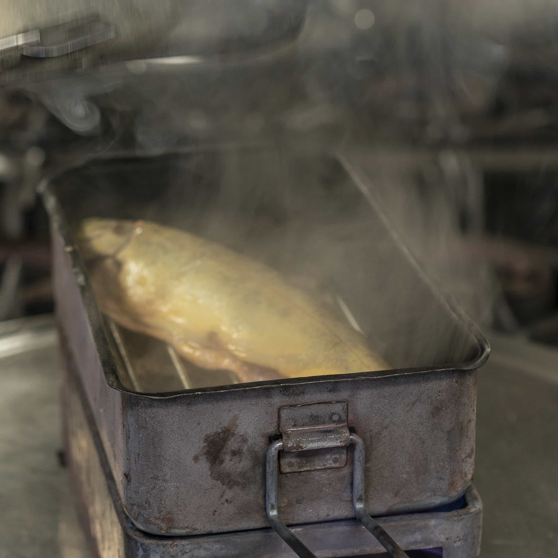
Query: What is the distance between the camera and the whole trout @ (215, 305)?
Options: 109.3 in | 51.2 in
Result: 51.2 in
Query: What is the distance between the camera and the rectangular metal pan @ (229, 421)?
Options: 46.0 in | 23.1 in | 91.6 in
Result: 46.0 in
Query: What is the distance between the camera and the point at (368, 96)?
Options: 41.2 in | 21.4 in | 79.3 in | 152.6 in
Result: 79.3 in
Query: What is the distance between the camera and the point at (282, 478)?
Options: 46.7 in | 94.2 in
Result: 46.7 in
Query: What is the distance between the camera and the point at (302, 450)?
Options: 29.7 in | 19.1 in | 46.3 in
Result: 46.3 in
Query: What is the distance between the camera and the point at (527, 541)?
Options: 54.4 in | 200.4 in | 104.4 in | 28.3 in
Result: 54.4 in
